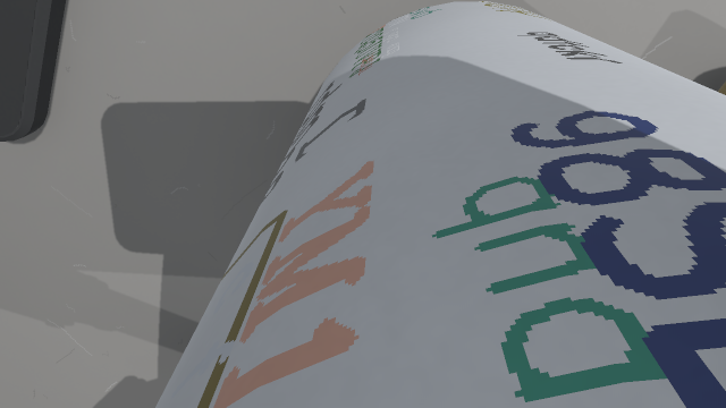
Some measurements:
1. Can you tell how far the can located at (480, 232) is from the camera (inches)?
approx. 0.8 in
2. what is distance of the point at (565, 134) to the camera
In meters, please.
approx. 0.028 m
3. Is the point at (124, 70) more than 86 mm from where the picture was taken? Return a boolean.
true
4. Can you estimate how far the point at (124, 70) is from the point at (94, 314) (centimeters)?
approx. 8.0 cm
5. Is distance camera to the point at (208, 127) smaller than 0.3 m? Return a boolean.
true
